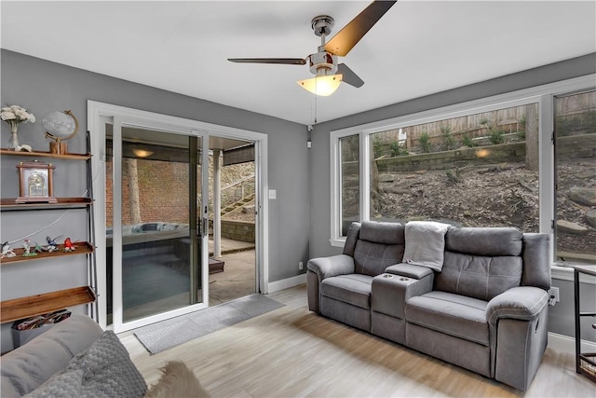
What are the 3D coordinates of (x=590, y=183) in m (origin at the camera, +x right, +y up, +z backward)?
(2.49, 0.13, -2.50)

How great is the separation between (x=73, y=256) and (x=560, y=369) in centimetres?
405

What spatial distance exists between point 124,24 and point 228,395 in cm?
261

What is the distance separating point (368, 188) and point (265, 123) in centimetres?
170

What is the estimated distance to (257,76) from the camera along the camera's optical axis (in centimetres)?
280

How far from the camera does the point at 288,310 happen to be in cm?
348

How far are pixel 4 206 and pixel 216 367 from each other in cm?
194

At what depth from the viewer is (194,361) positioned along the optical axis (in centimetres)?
241

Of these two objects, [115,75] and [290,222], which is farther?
[290,222]

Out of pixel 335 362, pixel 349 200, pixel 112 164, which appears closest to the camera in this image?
pixel 335 362

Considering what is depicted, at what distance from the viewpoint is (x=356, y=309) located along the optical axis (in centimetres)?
292

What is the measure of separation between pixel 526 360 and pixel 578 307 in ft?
2.21

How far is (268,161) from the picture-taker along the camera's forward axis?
4.14m

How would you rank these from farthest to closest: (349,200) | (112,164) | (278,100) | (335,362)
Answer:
(349,200) → (278,100) → (112,164) → (335,362)

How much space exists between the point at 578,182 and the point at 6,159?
4697 millimetres

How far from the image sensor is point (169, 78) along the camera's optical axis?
2859 millimetres

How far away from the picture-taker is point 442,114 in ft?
10.8

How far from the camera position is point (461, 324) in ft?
7.29

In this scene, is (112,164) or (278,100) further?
(278,100)

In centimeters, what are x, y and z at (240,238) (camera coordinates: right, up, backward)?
(-167, -114, -856)

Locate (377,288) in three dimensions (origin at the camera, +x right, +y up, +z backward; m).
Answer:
(0.74, -0.83, -2.73)

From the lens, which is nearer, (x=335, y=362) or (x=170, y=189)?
(x=335, y=362)

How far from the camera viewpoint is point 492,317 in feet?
6.87
